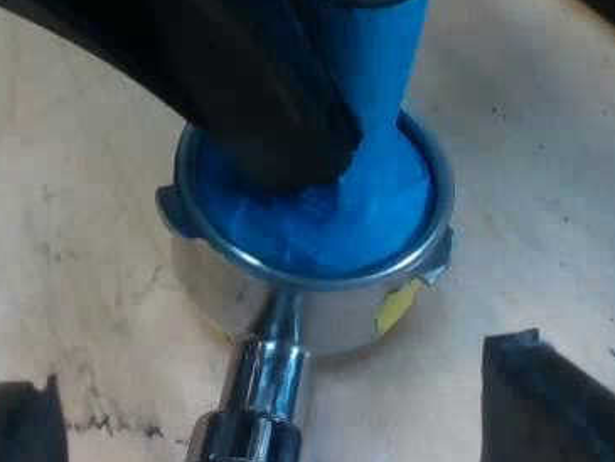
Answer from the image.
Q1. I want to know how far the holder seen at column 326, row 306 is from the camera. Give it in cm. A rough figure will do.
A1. 21

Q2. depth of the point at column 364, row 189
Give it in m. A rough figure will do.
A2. 0.21

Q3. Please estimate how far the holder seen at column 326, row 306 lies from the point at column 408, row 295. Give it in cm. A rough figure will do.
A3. 2

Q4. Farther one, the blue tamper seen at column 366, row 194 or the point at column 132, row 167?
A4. point at column 132, row 167

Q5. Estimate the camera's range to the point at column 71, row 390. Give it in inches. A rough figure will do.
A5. 9

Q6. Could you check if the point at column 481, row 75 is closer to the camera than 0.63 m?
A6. yes

